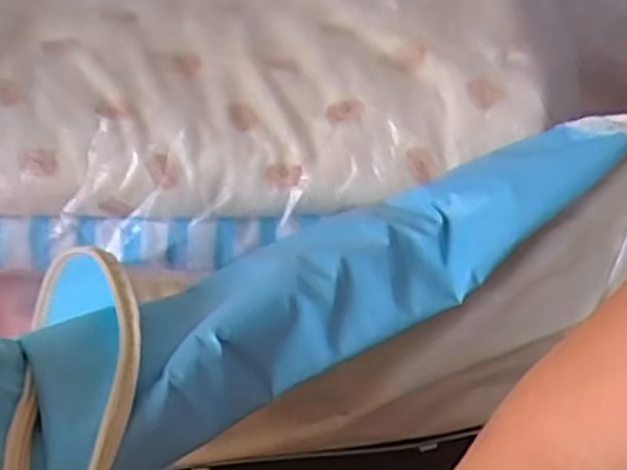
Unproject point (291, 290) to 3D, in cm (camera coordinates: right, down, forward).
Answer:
(-1.2, 3.1, 41.8)

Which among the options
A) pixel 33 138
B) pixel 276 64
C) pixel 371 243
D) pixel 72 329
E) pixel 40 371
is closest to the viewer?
pixel 40 371

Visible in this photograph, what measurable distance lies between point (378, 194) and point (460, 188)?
7.0 cm

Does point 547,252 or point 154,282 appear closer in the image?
point 547,252

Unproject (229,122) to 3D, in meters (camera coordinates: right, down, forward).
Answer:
(-0.059, -0.077, 0.542)

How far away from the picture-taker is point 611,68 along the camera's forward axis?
0.54m

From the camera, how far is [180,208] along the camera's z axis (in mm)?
533

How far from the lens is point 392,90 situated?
1.815 feet

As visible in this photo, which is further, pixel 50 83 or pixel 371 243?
pixel 50 83

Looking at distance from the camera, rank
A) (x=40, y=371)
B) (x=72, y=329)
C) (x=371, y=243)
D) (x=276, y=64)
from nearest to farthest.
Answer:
(x=40, y=371) < (x=72, y=329) < (x=371, y=243) < (x=276, y=64)

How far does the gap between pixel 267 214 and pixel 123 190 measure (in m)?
0.10

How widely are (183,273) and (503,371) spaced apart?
24.6cm

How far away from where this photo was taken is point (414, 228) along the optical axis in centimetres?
47.2

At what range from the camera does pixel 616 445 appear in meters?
0.20

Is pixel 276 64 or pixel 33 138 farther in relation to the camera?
pixel 276 64

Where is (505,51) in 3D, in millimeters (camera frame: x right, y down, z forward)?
(131, -124, 549)

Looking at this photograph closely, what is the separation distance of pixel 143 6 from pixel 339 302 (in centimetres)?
28.2

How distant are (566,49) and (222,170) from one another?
25.5 cm

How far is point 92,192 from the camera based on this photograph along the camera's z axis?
1.707ft

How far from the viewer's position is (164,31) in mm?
566

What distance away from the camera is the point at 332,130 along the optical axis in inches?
21.31

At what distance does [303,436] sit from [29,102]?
290 mm

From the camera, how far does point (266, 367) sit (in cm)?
39.9
